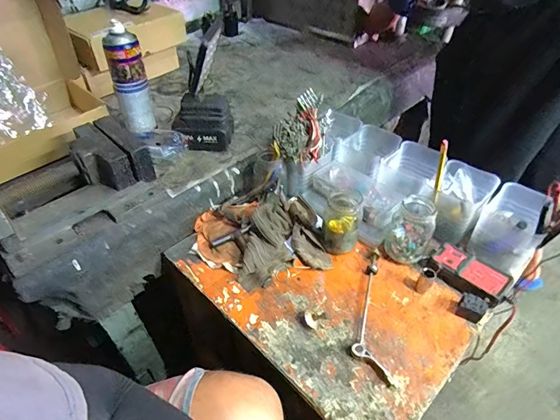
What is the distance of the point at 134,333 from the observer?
2.293ft

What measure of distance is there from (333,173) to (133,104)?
413 millimetres

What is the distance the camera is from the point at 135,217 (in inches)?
23.25

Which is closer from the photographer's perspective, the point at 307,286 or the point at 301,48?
the point at 307,286

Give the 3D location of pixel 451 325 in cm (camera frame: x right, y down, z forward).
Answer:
(24.1, 16.4, 54.3)

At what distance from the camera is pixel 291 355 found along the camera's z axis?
502 mm

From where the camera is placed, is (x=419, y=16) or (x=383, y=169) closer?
(x=383, y=169)

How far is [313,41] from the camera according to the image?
1177 mm

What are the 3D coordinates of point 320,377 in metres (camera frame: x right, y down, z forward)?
(0.051, 0.217, 0.482)

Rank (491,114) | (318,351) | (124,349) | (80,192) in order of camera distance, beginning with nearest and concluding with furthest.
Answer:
1. (318,351)
2. (80,192)
3. (124,349)
4. (491,114)

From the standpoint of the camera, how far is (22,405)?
233 millimetres

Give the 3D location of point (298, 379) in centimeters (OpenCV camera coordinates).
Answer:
(2.3, 21.8, 47.8)

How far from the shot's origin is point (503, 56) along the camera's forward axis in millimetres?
766

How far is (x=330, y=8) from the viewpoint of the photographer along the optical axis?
1179mm

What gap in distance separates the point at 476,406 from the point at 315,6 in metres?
1.208

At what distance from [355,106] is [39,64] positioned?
72.3cm

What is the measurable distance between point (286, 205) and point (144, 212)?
248mm

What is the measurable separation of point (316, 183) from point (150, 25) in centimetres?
58.6

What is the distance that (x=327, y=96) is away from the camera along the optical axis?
924 mm

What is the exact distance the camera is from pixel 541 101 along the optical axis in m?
0.791

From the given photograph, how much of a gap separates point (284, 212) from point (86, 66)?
0.620 metres

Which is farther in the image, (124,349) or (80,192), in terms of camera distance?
(124,349)

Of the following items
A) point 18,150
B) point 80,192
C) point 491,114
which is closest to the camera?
point 80,192
